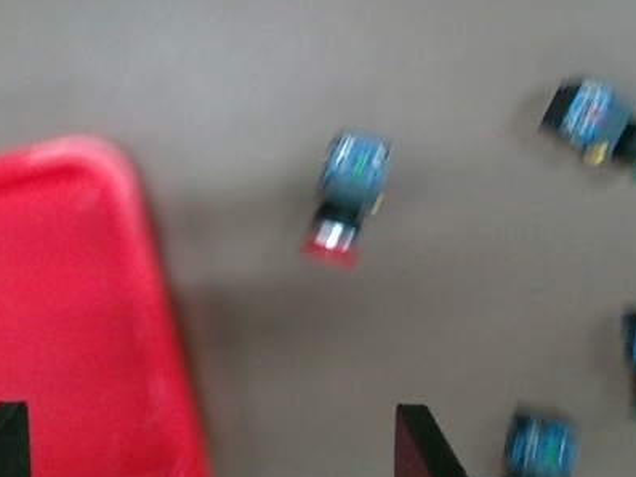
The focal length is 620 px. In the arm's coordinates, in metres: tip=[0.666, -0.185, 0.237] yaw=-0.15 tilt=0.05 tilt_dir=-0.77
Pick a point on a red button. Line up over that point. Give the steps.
Red button: at (345, 200)
Spot straight below the gripper: (223, 232)
Error right in the picture ≈ 0.077 m
Error up in the picture ≈ 0.023 m
Picture right, in the arm's axes = (cos(yaw), sin(yaw)) = (cos(-0.15), sin(-0.15)) = (0.989, -0.149)
Picture up, in the arm's axes = (-sin(yaw), cos(yaw)) = (0.149, 0.989)
Move = error right × picture right + error up × picture up = 0.077 × (0.989, -0.149) + 0.023 × (0.149, 0.989) = (0.080, 0.011) m
Target = tip + move = (0.666, -0.185) + (0.080, 0.011) = (0.746, -0.174) m
Distance to move = √(0.080² + 0.011²) = 0.081 m
Lined up to begin with (within 0.02 m)? 0.081 ≥ 0.02, so no
